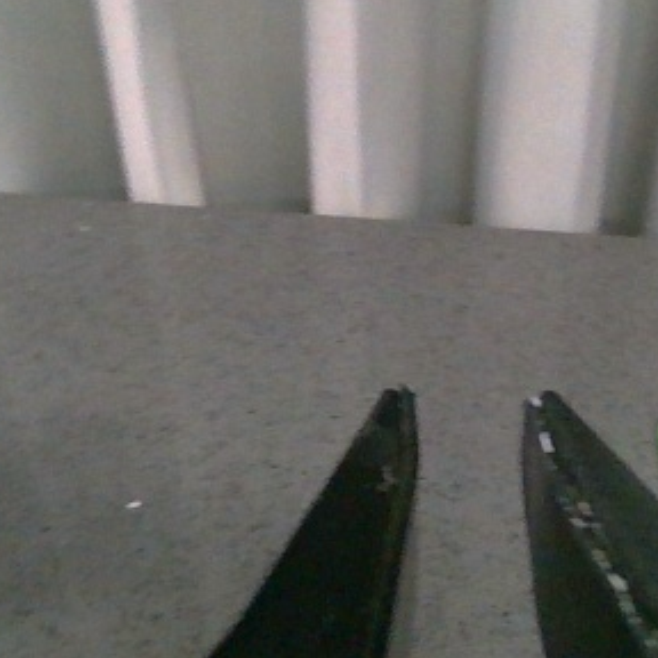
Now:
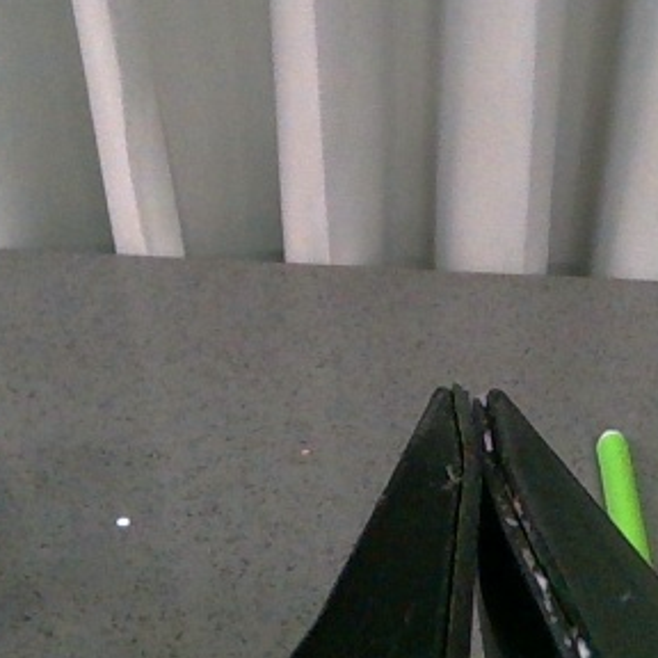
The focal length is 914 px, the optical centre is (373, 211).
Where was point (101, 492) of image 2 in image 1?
[111, 469]
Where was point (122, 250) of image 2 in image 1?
[137, 197]
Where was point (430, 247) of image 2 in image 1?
[471, 201]
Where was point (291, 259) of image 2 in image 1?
[319, 210]
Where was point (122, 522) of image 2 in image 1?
[133, 503]
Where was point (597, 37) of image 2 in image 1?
out of view
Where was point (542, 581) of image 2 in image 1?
on the gripper
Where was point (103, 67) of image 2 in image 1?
out of view
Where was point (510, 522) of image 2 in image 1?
on the gripper
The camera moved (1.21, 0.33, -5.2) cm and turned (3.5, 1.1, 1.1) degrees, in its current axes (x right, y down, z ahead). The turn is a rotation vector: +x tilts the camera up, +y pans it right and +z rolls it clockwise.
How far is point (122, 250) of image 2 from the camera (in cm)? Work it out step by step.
Match in image 1: (137, 197)
Lens distortion: small
Corrected for the turn = (137, 197) rotated by (-3.5, -1.1, -1.1) degrees = (118, 258)
Parallax in y = 258 - 250 = 8 px, too small to triangulate
Depth by eye ~ 65.7 cm
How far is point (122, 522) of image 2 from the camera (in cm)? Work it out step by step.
Match in image 1: (133, 503)
Lens distortion: small
Corrected for the turn = (133, 503) rotated by (-3.5, -1.1, -1.1) degrees = (115, 572)
Parallax in y = 572 - 522 = 50 px
Pixels from centre = 572 - 211 = 361 px
Depth = (focal length * move down - pixels from centre * move ahead) / parallax = (914 * 0.33 - 361 * (-5.2)) / 50 = (301.62 - (-1877.2)) / 50 = 2178.82 / 50 = 43.6 cm
